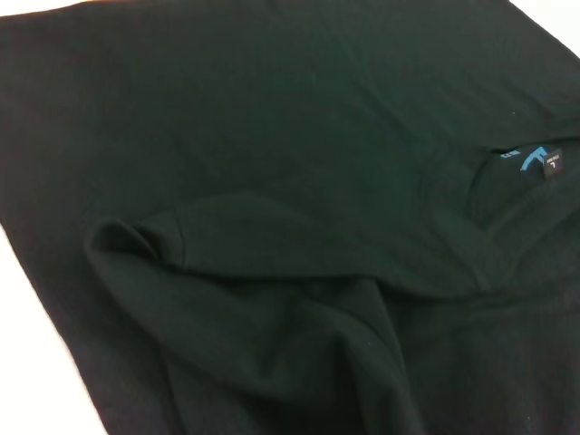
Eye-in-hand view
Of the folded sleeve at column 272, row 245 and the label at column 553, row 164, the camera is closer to the folded sleeve.
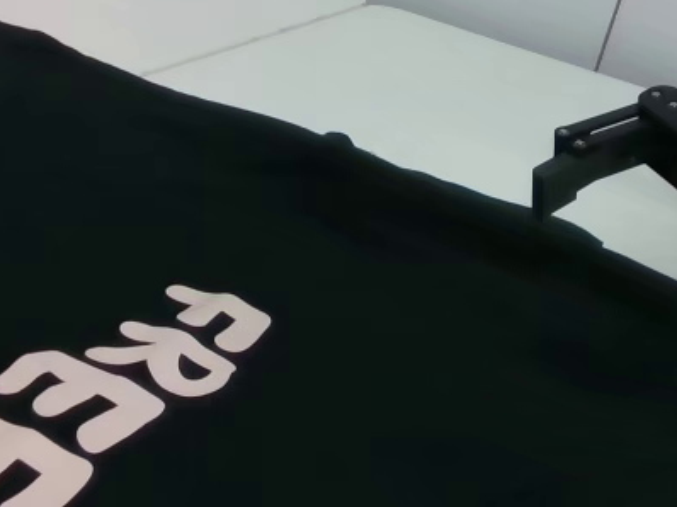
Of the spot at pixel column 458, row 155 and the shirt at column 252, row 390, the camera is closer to the shirt at column 252, row 390.
